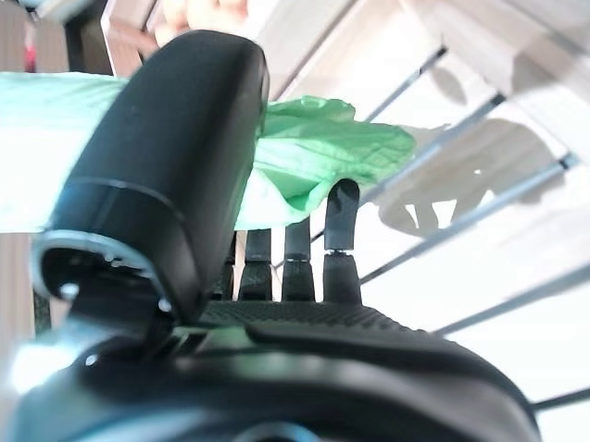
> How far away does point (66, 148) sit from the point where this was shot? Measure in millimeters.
Depth: 96 millimeters.
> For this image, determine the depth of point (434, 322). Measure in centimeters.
About 28.1 centimeters.
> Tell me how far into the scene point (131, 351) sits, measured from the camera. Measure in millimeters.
49 millimeters from the camera.
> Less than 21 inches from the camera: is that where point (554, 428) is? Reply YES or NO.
YES
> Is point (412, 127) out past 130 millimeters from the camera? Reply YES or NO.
YES
